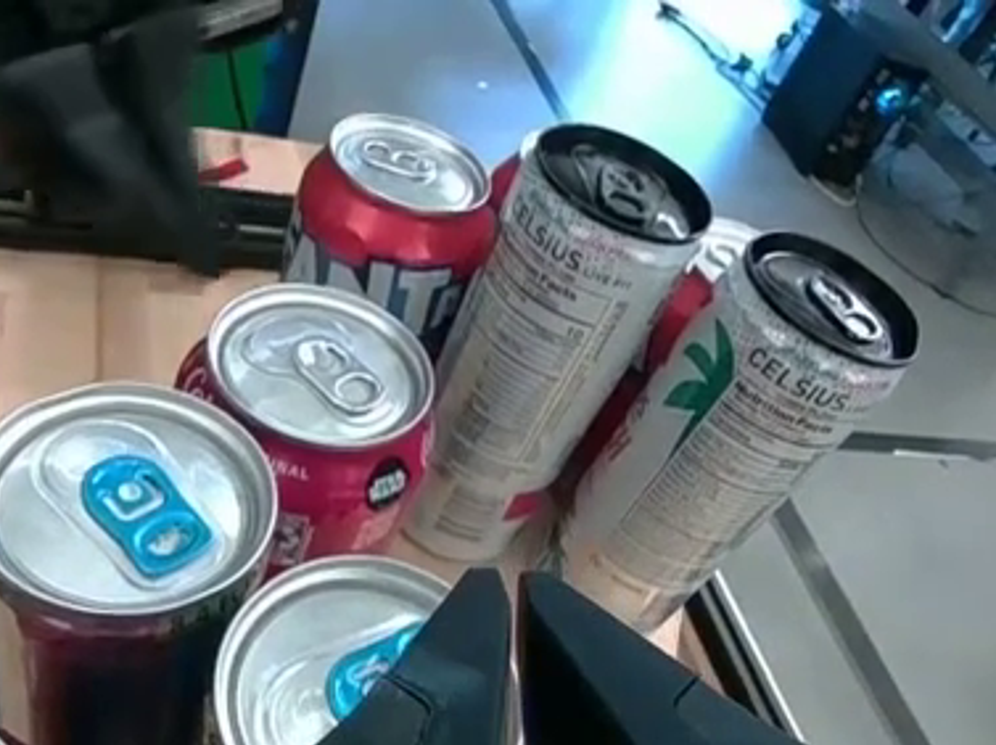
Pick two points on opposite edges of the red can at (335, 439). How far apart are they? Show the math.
True size ≈ 7.0 cm
Opposite edges: (263, 288), (385, 543)
Size in pixels = sqrt((385 - 263)^2 + (543 - 288)^2) = 283 px
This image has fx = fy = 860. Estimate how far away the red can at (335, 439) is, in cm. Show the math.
Distance = focal length * true size / size in pixels = 860 * 7.0 / 283 = 21.3 cm
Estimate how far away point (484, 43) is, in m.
3.16
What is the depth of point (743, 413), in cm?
23.7
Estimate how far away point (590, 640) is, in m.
0.08
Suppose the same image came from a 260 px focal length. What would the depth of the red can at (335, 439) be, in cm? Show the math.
Distance = focal length * true size / size in pixels = 260 * 7.0 / 283 = 6.4 cm
